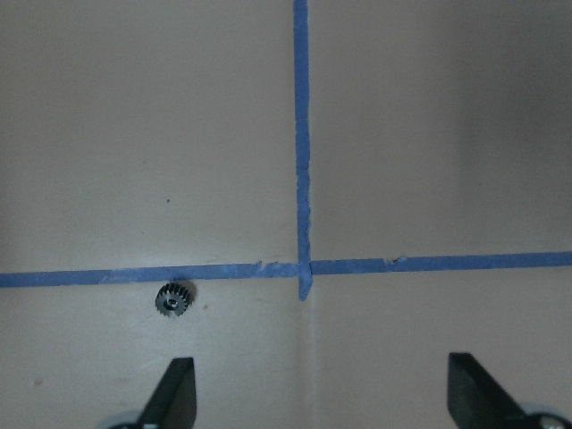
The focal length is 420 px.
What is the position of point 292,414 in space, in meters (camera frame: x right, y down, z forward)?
(0.004, 0.169, 0.352)

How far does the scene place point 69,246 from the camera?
33.9 centimetres

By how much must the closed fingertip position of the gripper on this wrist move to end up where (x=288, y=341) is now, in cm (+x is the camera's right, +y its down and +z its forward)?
(-1.1, 4.9, 18.8)

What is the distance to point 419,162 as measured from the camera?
13.51 inches

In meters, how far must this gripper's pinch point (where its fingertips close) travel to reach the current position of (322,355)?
0.20

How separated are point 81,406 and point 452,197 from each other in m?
0.35

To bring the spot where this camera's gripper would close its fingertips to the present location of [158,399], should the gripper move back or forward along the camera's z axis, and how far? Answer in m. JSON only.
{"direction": "back", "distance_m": 0.043}

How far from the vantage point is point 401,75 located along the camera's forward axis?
0.34 m

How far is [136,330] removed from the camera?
0.34 meters

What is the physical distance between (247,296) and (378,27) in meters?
0.24

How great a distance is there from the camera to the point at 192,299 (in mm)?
344

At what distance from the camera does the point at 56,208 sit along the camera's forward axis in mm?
337

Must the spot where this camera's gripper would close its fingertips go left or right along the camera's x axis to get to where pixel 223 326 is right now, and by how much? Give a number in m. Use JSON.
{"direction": "left", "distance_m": 0.065}

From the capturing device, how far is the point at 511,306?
35.2 centimetres

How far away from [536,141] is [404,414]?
0.26 m

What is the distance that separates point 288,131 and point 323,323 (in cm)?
16.2

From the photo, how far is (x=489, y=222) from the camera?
348mm

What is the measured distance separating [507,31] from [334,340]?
0.956ft

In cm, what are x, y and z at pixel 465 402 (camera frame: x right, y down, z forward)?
(5.6, 5.9, 13.0)

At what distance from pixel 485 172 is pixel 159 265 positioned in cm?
28.1

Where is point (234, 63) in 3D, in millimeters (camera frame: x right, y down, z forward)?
(-43, -122, 334)

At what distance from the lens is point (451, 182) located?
34.5cm
